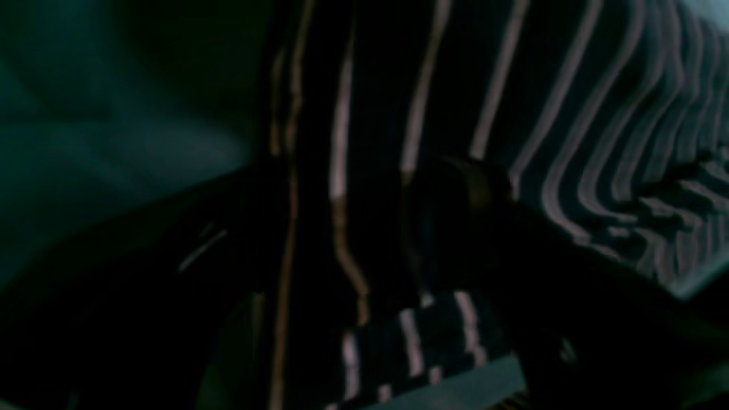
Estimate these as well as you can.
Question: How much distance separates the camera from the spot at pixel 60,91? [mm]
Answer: 76 mm.

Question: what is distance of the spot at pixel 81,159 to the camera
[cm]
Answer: 8.1 cm.

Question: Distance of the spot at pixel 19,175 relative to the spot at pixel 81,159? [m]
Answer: 0.014 m.

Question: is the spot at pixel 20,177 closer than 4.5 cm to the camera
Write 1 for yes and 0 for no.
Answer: 0

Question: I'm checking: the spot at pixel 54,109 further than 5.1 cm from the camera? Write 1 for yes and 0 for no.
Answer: 1

